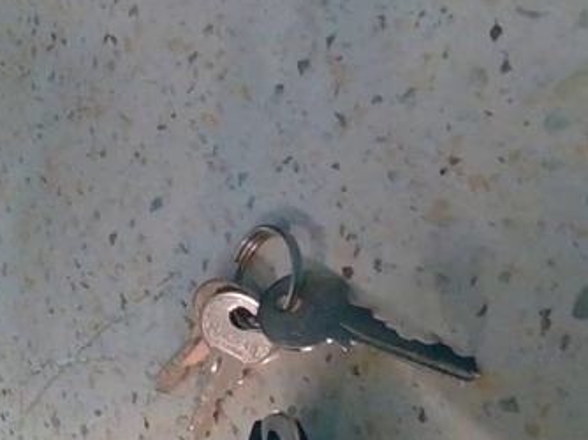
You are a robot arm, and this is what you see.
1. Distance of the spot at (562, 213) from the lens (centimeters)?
9.8
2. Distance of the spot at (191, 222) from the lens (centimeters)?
14.9
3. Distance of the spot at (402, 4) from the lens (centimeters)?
11.5
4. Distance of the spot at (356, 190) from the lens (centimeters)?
12.1
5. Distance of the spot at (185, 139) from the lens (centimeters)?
15.0
